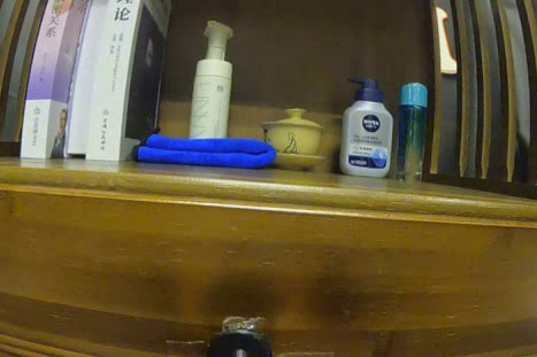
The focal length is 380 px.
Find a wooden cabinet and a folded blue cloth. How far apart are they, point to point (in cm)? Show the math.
Wooden cabinet: pixel (239, 270), depth ~ 17.8 cm
Folded blue cloth: pixel (207, 152), depth ~ 35.3 cm
Difference across the image ~ 10.6 cm
Depth difference = 35.3 - 17.8 = 17.5 cm
Total distance = sqrt(difference across the image**2 + depth difference**2) = sqrt(10.6**2 + 17.5**2) = 20.5 cm
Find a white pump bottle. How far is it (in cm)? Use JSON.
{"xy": [212, 82], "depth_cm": 39.5}
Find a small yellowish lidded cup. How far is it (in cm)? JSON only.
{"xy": [294, 136], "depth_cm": 41.8}
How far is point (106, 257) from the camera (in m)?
0.176
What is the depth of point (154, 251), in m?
0.176
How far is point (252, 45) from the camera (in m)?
0.487
